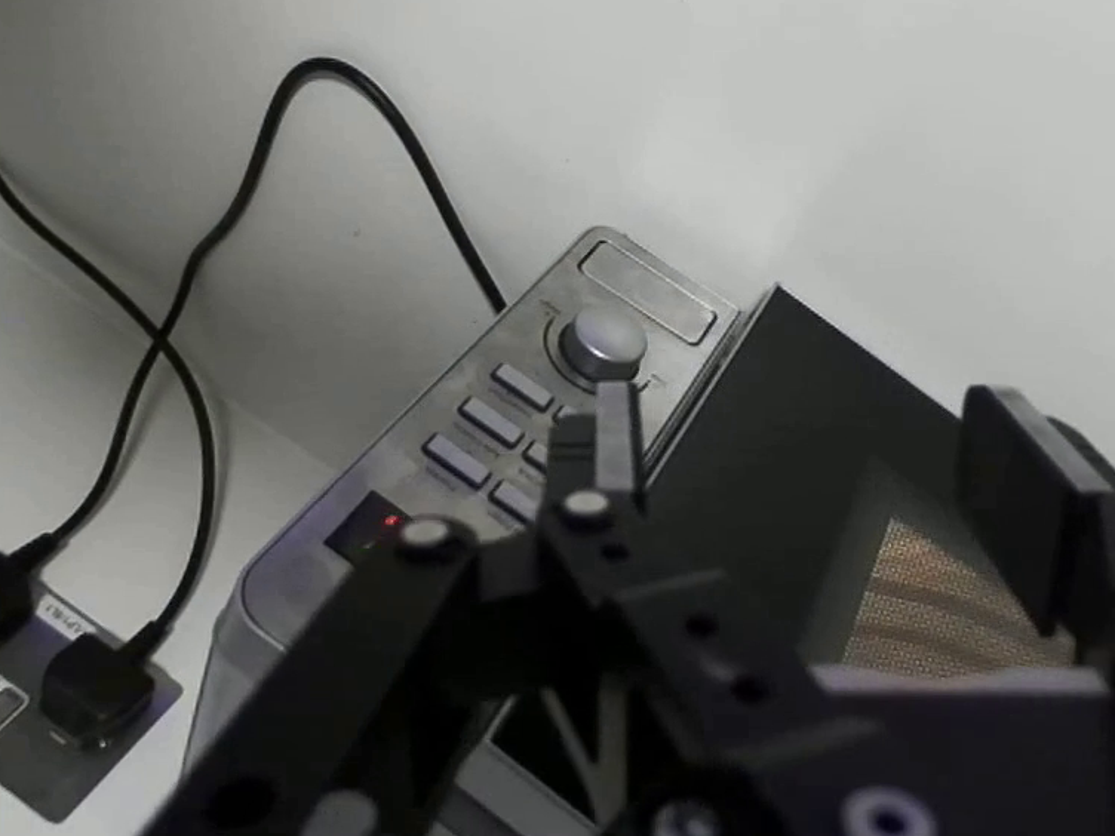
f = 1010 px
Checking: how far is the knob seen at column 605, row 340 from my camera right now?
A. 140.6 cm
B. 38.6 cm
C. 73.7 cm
B.
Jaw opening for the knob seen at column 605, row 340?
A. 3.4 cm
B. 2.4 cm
A.
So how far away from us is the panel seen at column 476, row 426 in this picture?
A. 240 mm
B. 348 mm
B.
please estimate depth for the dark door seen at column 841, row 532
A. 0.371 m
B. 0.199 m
A.
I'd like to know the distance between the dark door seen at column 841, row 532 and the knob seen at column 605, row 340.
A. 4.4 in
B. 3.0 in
A.
